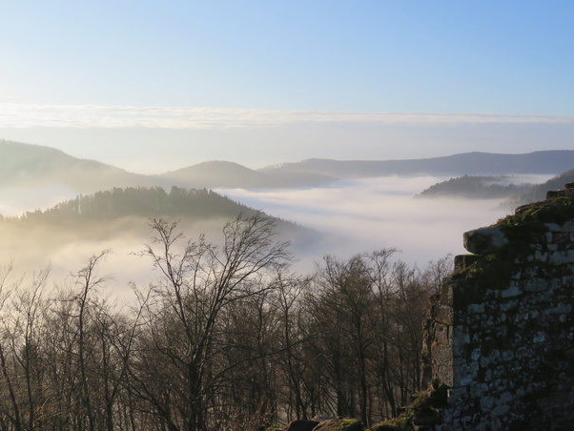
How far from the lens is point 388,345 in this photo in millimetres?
32223

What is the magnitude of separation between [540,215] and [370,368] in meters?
23.9

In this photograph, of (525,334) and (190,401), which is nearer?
(525,334)

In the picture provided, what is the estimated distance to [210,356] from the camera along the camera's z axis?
1601 cm

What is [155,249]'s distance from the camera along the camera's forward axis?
25883mm

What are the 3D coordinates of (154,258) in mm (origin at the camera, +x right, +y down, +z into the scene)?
(-4230, 1402, 16805)

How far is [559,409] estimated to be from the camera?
725cm

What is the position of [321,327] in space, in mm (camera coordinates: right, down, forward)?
(1691, 5469, 25471)

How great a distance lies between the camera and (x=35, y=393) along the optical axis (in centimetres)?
1955

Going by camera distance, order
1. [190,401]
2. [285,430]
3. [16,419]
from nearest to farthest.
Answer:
1. [285,430]
2. [190,401]
3. [16,419]

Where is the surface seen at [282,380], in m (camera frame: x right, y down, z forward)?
(-0.22, 8.47, 26.61)

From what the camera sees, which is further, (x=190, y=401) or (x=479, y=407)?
(x=190, y=401)

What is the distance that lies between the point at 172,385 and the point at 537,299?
13.6 meters

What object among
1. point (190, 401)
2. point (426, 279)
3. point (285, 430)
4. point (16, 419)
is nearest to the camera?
point (285, 430)

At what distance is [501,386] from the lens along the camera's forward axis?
6.89 metres

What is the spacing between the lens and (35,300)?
22874 millimetres

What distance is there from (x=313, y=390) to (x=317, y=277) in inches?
352

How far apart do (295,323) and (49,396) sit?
1369 centimetres

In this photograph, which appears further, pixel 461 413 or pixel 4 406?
pixel 4 406

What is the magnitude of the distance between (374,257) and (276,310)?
8.73m

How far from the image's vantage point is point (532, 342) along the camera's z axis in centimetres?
710

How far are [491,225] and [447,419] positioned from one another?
2.74 meters

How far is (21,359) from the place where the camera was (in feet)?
66.6
